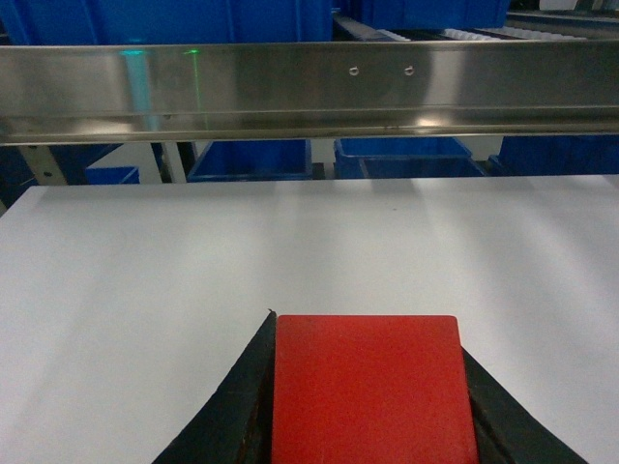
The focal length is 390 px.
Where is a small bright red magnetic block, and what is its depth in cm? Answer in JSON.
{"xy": [372, 391], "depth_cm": 6.7}
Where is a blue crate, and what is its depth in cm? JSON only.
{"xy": [33, 21], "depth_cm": 37.6}
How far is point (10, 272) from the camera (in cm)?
40.8
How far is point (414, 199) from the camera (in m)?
0.50
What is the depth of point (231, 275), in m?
0.40
